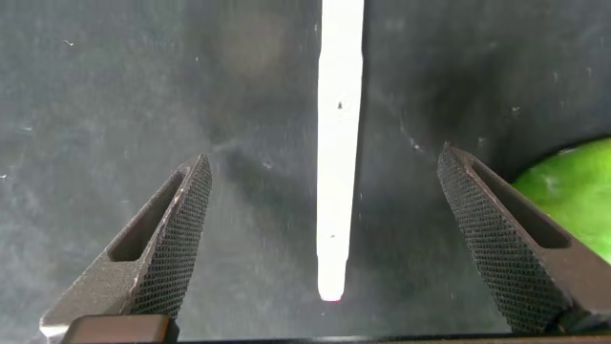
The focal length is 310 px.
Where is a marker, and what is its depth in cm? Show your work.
Pixel: (338, 143)
Endpoints: (317, 150), (357, 150)
Size in the image = 357 - 317 = 40 px
Real size ≈ 1.7 cm
Depth = focal length · real size / size in the image = 310 · 1.7 / 40 = 13.2 cm
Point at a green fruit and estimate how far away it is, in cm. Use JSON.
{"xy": [573, 191], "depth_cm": 10.3}
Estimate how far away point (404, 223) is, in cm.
15.3
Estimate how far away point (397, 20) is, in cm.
11.1
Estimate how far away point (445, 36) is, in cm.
11.4
